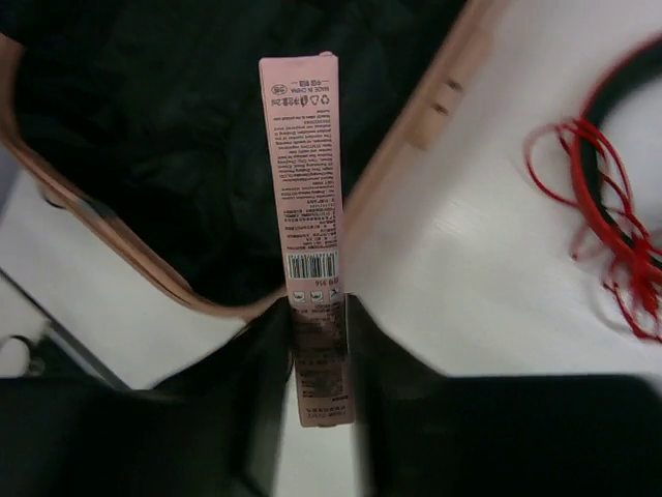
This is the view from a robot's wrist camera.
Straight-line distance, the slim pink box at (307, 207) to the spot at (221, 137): 32 cm.
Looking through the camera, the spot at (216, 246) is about 39 cm away.
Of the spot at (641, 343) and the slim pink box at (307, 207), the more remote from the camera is the spot at (641, 343).
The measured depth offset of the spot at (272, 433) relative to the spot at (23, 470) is 7 cm.
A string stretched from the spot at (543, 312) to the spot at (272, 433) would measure 27 cm.
